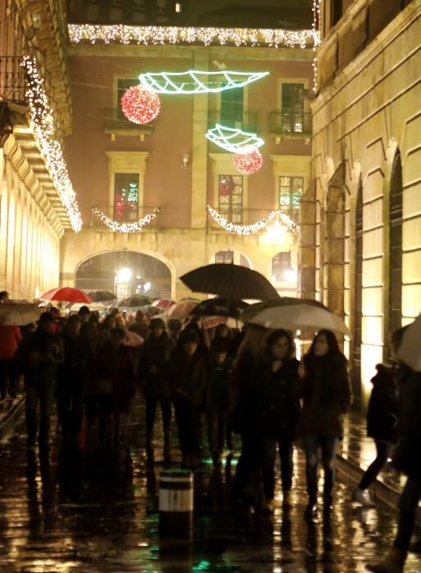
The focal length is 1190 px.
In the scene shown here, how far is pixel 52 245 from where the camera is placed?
47.6 metres

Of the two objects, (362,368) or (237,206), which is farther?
(237,206)

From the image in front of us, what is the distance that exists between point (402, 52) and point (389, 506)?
8.59 metres

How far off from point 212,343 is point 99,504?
160 inches

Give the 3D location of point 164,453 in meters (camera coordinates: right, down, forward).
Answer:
(-0.61, 2.22, 15.74)

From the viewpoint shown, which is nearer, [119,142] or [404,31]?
[404,31]

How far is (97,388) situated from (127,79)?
115 ft

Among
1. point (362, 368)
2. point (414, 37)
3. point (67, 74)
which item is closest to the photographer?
point (414, 37)

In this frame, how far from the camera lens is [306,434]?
11117 mm

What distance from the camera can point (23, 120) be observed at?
24750 mm

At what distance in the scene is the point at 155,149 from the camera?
51125 mm

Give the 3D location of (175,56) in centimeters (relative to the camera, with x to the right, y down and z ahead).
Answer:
(-149, -984, 5066)

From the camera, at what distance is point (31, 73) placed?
2541 centimetres

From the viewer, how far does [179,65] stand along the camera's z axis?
50688 mm

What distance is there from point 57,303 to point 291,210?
577 inches

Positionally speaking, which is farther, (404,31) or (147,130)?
(147,130)

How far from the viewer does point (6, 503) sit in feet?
37.3

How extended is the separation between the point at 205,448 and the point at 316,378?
5.92 meters

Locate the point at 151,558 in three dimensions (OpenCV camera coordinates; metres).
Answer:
(-0.44, 2.02, 8.82)

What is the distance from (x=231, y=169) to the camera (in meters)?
51.0

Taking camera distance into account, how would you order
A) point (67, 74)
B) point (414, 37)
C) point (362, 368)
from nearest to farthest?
point (414, 37)
point (362, 368)
point (67, 74)

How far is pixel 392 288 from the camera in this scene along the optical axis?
19.4 m

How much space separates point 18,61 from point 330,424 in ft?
51.9
